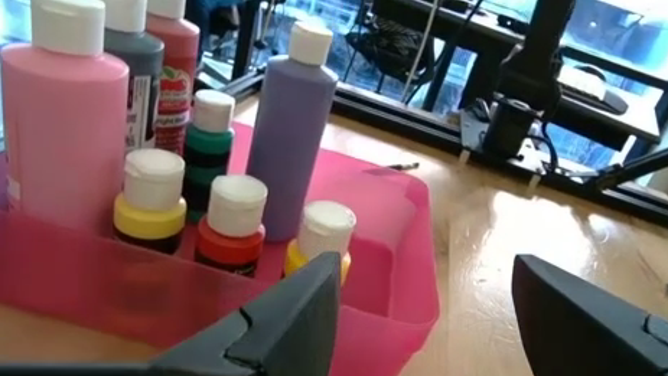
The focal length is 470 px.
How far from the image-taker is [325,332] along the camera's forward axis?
0.294 feet

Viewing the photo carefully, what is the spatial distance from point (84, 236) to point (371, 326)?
0.473 ft

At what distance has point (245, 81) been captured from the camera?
2.144 ft

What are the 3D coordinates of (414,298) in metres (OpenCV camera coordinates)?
(0.051, 0.069, 0.286)

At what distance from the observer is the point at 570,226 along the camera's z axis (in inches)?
21.78

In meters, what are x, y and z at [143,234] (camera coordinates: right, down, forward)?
(-0.094, 0.023, 0.243)

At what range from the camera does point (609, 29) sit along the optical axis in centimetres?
309.5

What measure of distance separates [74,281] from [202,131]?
0.131 meters

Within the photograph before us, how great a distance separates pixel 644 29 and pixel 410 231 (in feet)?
11.732

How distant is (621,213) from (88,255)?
26.28 inches

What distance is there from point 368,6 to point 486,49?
13.82 inches

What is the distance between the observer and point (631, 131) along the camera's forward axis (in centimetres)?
93.0

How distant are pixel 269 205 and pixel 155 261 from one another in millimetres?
128

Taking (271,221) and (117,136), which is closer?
(117,136)

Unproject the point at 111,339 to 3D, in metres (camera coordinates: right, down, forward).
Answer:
(-0.119, 0.082, 0.264)

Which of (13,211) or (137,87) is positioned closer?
(13,211)

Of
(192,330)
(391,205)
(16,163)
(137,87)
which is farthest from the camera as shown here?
(391,205)

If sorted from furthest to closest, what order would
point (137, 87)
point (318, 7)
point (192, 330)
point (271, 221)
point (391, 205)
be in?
point (318, 7)
point (391, 205)
point (271, 221)
point (137, 87)
point (192, 330)

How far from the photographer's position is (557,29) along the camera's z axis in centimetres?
53.2

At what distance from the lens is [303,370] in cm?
7.7

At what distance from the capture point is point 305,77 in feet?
1.026

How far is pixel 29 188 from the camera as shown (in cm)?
23.4

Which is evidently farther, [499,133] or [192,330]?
[499,133]
